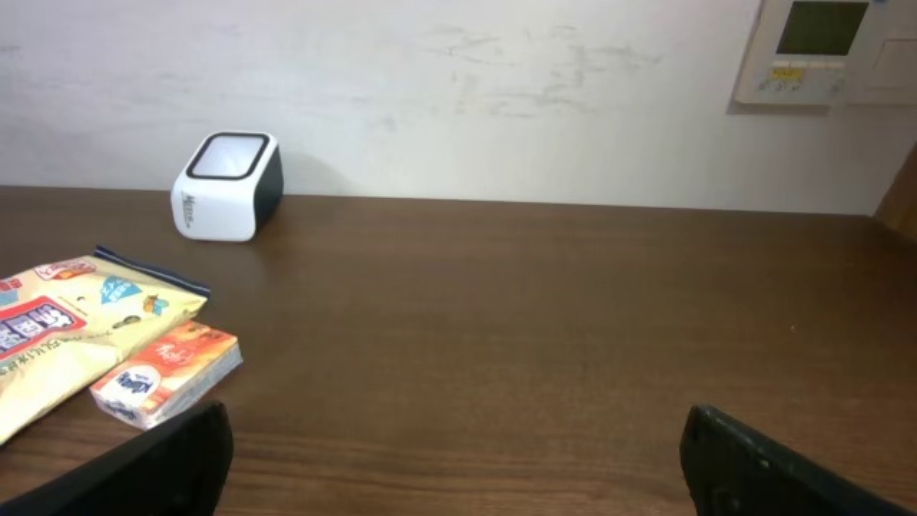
Could the fingertips reach the snack packet at (93, 306) only by traveling more than 200 mm in a straight line? (yes/no) -> Yes
Straight-line distance from the fingertips of the gripper to the small packet at (154, 386): at most 100 mm? (yes/no) -> No
